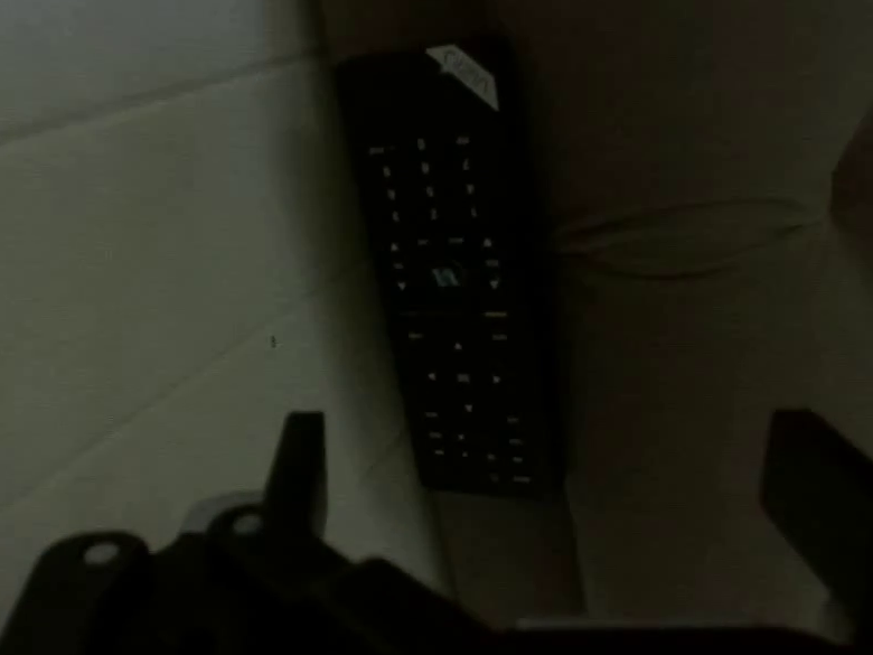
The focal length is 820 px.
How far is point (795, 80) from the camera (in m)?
0.230
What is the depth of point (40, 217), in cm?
20.9
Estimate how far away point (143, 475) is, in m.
0.241
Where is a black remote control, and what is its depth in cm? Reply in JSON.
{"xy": [428, 97], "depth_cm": 24.4}
